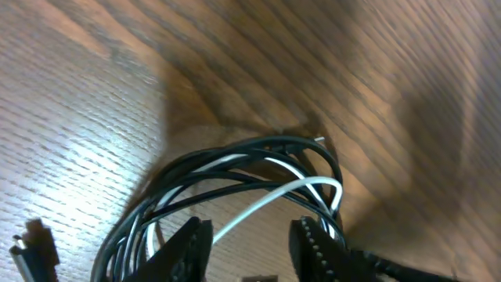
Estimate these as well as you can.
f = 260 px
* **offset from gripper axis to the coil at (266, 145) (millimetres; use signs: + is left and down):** (-9, -6)
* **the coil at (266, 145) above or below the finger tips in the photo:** above
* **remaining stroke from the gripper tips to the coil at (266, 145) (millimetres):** 59
